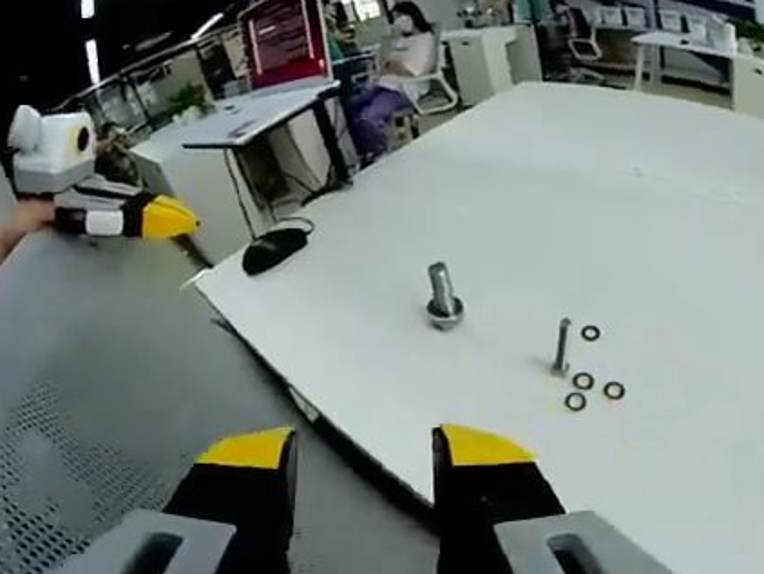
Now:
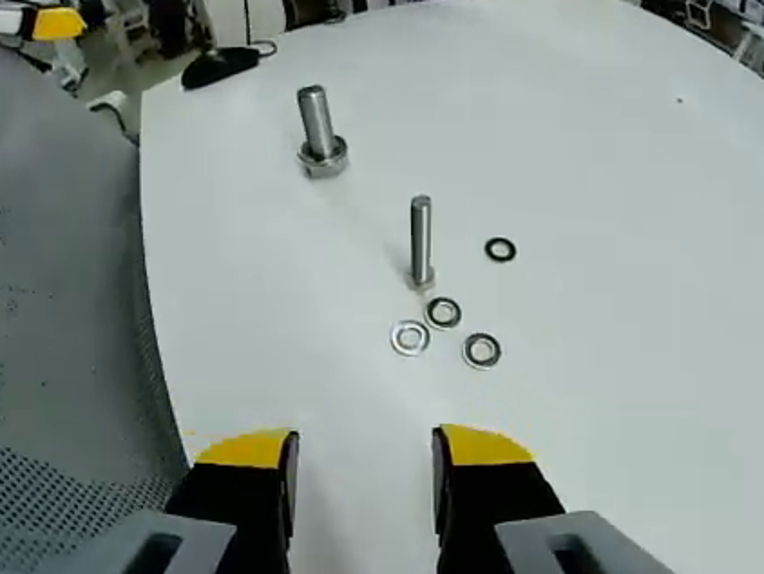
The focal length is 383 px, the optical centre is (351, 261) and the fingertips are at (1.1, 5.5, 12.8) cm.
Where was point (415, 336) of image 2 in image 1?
[577, 400]
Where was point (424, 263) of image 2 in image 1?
[564, 358]
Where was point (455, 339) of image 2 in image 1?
[597, 392]
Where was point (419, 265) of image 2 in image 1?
[561, 360]
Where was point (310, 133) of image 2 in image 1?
[437, 298]
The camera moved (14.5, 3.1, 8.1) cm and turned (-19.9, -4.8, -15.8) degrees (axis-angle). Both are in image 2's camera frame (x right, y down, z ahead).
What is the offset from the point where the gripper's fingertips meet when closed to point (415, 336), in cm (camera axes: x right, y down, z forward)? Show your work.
Match in image 1: (577, 400)
Lens distortion: too large to triangulate
Estimated depth ≈ 19.1 cm
Right of the camera = (x - centre x) · depth / focal length = (415 - 351) · 19.1 / 383 = 3.2 cm
Down from the camera = (y - centre y) · depth / focal length = (336 - 261) · 19.1 / 383 = 3.7 cm
Offset = (right, down, depth) - fingertips = (3.2, 3.7, 19.1) - (1.1, 5.5, 12.8) = (2.1, -1.8, 6.3) cm
Would the fingertips close on that exact spot? no
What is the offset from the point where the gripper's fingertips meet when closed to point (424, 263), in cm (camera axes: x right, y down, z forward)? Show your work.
Match in image 1: (564, 358)
Lens distortion: too large to triangulate
Estimated depth ≈ 19.4 cm
Right of the camera = (x - centre x) · depth / focal length = (424 - 351) · 19.4 / 383 = 3.7 cm
Down from the camera = (y - centre y) · depth / focal length = (263 - 261) · 19.4 / 383 = 0.1 cm
Offset = (right, down, depth) - fingertips = (3.7, 0.1, 19.4) - (1.1, 5.5, 12.8) = (2.6, -5.4, 6.6) cm
Would the fingertips close on that exact spot? no
